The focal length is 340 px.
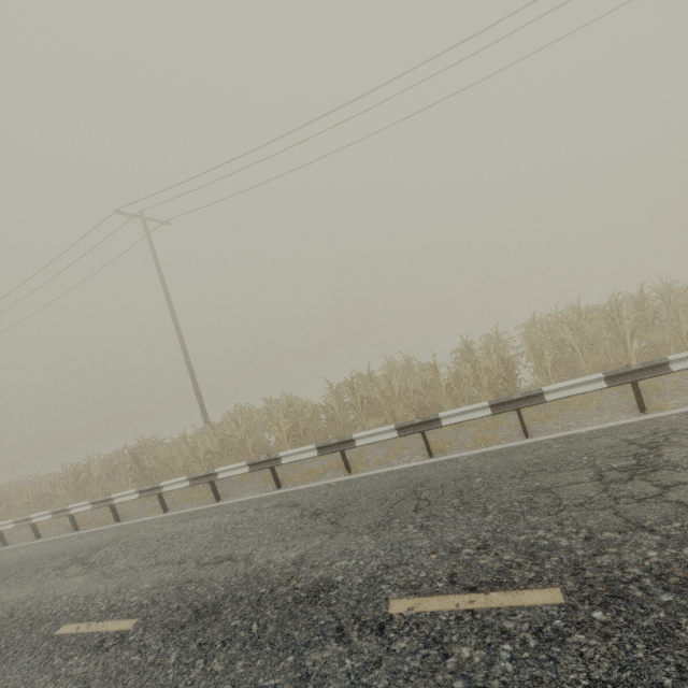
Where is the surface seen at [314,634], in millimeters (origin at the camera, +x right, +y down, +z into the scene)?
(-332, 3267, 3865)

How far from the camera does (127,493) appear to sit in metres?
10.1

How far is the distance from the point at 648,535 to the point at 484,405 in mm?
3414

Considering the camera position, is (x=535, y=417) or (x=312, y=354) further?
(x=312, y=354)

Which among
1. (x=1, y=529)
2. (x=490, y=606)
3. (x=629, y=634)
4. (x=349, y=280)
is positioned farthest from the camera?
(x=349, y=280)

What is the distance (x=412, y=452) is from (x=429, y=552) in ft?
12.8

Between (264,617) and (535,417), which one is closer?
(264,617)

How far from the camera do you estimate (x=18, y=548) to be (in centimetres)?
1130

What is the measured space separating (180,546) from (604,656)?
732 centimetres

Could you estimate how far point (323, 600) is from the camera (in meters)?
4.31

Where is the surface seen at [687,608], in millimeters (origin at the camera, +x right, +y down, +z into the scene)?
(2826, 2180, 2830)

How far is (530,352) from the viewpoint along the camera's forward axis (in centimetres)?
869

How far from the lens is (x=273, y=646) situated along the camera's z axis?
3.90 m

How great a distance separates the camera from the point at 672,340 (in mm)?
8125

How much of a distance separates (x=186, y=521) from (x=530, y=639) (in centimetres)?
799

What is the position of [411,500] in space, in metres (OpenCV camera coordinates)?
(1.15, 2.68, 5.89)

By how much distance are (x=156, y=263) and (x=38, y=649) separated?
15.3 meters

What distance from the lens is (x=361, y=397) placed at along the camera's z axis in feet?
37.0

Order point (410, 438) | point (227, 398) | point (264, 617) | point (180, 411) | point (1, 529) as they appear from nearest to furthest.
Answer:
1. point (264, 617)
2. point (410, 438)
3. point (1, 529)
4. point (227, 398)
5. point (180, 411)

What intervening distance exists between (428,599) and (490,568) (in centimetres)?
79

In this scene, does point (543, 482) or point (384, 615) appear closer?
point (384, 615)

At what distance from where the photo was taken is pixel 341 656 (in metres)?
3.50
